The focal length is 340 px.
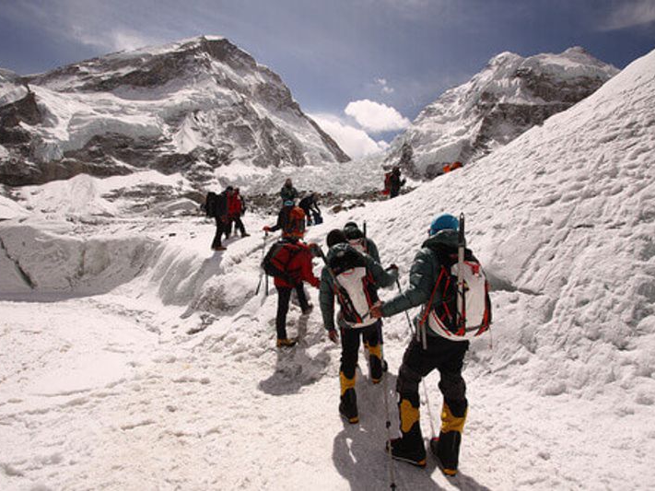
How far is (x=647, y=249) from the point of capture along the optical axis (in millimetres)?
4502

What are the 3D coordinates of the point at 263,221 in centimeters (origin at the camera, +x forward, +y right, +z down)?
(1500, -280, -105)

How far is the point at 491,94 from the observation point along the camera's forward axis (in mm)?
48856

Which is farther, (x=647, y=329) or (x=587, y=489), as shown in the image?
(x=647, y=329)

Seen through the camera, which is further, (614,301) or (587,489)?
(614,301)

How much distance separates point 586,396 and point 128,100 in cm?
8310

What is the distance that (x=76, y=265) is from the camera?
13074 mm

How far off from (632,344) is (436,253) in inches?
109

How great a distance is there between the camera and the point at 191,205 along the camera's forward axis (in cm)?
2439

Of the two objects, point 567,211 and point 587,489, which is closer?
point 587,489

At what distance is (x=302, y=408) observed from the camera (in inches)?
168

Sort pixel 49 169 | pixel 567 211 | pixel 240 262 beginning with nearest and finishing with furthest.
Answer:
pixel 567 211 → pixel 240 262 → pixel 49 169

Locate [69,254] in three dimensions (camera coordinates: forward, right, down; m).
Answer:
(13.20, -10.03, 0.36)

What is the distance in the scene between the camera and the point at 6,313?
9.79m

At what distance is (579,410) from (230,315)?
6.14 m

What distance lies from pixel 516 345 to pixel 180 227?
44.0 feet

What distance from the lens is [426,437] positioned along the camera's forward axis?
3598mm

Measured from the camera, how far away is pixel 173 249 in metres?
11.9

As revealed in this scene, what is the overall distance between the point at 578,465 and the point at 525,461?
1.35ft

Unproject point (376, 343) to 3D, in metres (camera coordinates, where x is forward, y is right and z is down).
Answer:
(4.57, 0.65, 1.31)

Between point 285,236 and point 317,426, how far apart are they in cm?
311

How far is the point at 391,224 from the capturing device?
9059mm

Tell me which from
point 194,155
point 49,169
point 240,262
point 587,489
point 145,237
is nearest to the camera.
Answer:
point 587,489
